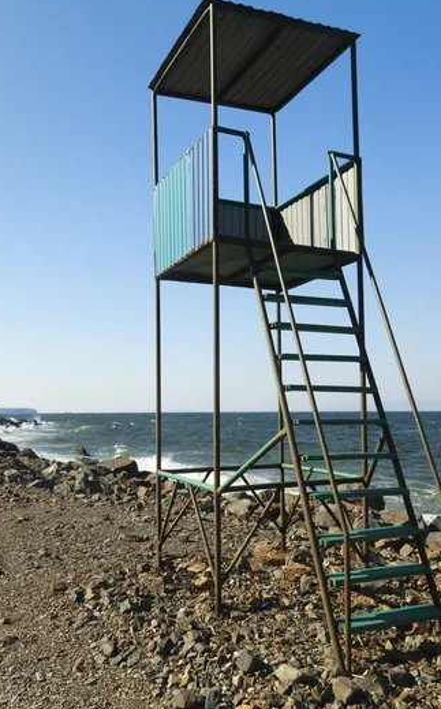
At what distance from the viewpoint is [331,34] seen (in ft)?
23.6

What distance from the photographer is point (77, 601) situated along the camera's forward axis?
6812 mm

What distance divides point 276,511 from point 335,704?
7547 mm

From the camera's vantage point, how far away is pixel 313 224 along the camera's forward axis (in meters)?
7.99

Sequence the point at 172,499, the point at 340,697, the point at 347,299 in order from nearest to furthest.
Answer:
the point at 340,697 < the point at 347,299 < the point at 172,499

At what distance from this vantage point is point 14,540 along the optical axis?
9702 mm

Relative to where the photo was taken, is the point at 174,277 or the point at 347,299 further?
the point at 174,277

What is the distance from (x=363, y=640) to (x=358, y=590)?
48.8 inches

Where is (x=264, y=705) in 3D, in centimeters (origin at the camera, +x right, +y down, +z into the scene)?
(31, 250, 441)

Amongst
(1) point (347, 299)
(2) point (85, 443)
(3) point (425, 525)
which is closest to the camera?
(1) point (347, 299)

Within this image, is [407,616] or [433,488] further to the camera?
[433,488]

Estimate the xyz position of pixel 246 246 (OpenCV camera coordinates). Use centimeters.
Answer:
(28, -115, 674)

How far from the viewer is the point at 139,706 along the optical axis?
4.64 metres

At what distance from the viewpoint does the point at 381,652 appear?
5191 mm

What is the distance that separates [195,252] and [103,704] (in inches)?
181

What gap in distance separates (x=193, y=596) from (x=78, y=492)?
827 centimetres

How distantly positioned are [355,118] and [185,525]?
6.99 m

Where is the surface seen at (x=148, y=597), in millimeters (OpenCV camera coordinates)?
(-783, 2630, 6711)

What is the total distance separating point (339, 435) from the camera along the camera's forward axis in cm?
6853

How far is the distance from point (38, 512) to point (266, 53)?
888cm

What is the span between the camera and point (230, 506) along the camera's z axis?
13.9 m

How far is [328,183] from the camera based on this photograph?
7.67 meters

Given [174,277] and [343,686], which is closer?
[343,686]
